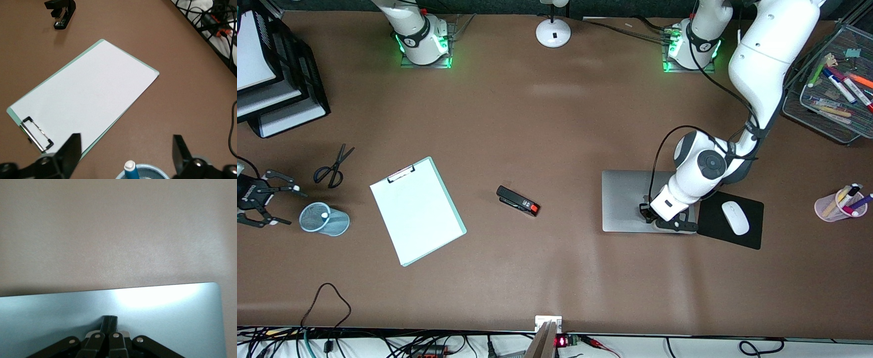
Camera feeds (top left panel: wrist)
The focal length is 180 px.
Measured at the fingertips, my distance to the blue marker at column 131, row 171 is 8.0 cm.
